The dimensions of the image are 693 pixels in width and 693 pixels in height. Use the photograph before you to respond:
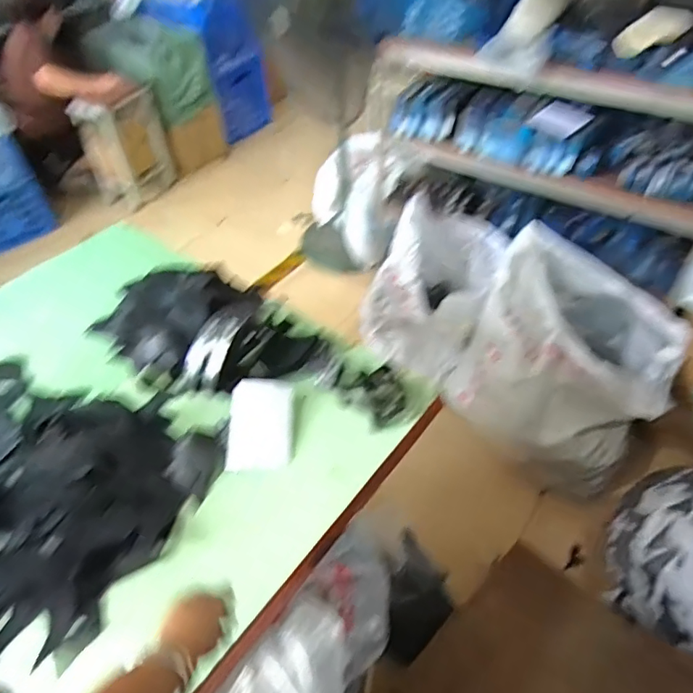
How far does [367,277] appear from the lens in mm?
2140

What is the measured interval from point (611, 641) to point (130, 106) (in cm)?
285.0

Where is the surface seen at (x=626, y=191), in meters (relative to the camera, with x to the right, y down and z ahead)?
(0.779, -0.432, 1.411)

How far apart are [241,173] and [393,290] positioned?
1.392 metres

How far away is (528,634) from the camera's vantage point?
3.939 ft

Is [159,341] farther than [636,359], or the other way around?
[636,359]

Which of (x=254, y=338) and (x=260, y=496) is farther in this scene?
(x=254, y=338)

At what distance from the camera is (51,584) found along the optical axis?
72.2 cm

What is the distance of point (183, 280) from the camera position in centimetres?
108.8

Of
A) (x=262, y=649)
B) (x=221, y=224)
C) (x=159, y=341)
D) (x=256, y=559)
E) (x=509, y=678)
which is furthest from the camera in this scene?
(x=221, y=224)

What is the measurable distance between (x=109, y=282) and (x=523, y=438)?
1250 millimetres

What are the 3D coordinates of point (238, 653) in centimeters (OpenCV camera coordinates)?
(-15.0, 42.7, 70.6)

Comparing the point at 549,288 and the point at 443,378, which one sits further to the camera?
the point at 443,378

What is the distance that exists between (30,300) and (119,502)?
69.0 cm

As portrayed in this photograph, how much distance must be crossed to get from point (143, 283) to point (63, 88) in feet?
6.173

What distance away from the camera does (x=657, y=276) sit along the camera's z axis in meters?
1.536

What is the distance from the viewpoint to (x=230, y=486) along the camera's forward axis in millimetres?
859

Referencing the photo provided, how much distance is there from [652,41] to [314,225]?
1.604 m

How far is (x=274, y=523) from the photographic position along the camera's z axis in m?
0.841

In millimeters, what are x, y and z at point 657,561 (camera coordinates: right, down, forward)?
(755, 521, 1231)

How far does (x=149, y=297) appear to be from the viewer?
3.400 feet

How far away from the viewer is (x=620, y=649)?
1224 mm

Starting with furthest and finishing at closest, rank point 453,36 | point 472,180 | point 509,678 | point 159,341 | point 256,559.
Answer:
1. point 472,180
2. point 453,36
3. point 509,678
4. point 159,341
5. point 256,559
